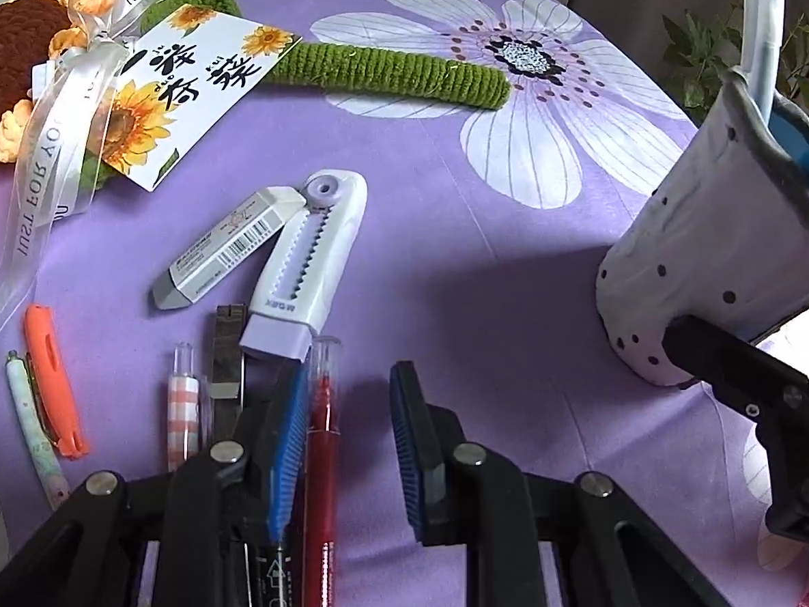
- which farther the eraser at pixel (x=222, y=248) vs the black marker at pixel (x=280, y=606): eraser
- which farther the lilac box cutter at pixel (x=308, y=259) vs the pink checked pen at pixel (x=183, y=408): lilac box cutter
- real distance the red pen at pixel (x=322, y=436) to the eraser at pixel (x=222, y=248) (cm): 7
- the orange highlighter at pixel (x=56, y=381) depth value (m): 0.12
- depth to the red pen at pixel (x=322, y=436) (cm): 12
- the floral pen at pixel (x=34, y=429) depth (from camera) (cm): 11
